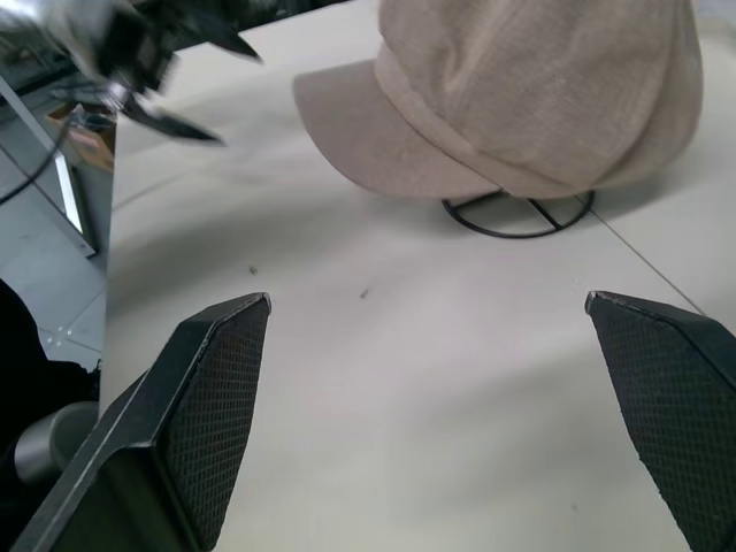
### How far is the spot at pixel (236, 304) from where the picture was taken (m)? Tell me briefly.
0.088 m or so.

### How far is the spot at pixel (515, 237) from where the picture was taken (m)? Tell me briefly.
0.336 m or so.

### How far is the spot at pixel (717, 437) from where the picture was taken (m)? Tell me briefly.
0.064 m or so.

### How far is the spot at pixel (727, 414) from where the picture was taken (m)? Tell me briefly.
0.062 m or so.

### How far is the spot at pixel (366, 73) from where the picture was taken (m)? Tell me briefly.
0.323 m or so.

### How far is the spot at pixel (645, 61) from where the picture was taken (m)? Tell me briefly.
0.232 m or so.

